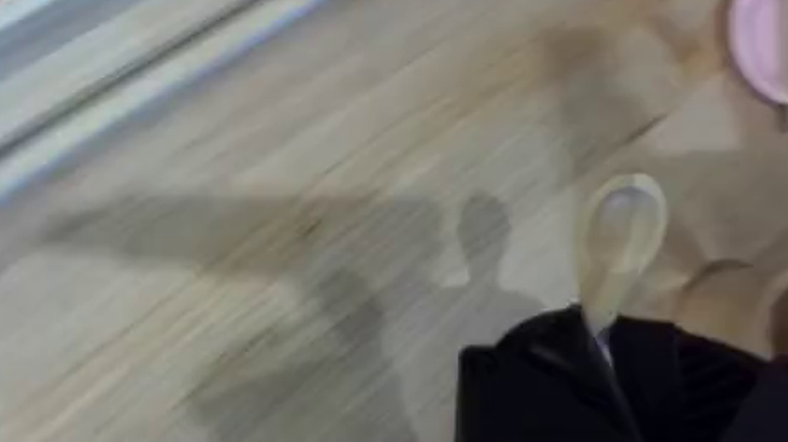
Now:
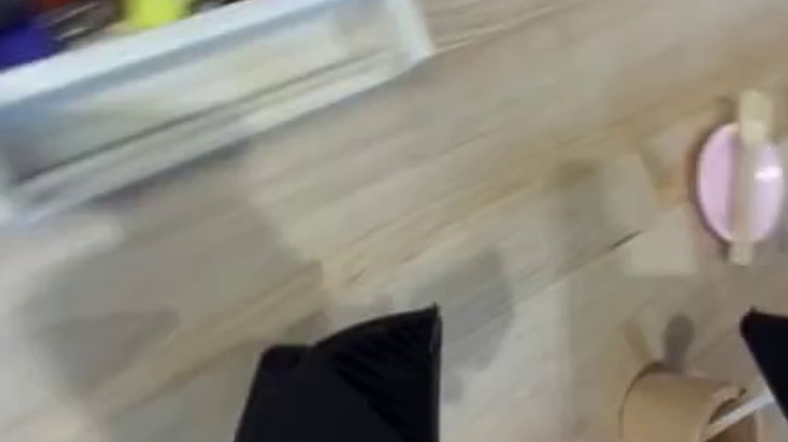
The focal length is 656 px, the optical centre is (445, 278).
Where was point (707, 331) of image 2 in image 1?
[777, 215]
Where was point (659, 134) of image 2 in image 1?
out of view
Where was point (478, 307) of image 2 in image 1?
[471, 235]
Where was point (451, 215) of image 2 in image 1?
[418, 138]
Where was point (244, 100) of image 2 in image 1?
[150, 56]
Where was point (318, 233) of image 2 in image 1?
[266, 184]
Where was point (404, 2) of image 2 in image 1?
out of view
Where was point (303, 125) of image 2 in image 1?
[227, 72]
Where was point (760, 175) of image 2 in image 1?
out of view
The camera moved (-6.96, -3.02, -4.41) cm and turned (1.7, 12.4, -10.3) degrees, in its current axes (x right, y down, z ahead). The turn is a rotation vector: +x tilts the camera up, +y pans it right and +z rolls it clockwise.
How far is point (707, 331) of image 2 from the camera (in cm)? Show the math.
Same point in image 1: (777, 215)
Lens distortion: small
With the camera's turn undone = (777, 215) rotated by (-1.7, -12.4, 10.3) degrees = (618, 282)
Disparity in x = 618 - 707 = -89 px
Pixels from centre = 618 - 445 = 173 px
Depth = (focal length × move right - pixels from centre × move ahead) / disparity = (656 × (-6.96) - 173 × (-4.41)) / (-89) = (-4565.76 - (-762.93)) / (-89) = -3802.83 / (-89) = 42.7 cm
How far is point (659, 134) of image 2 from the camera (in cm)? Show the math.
Same point in image 1: out of view, so can't triangulate
Depth ≈ 40.9 cm
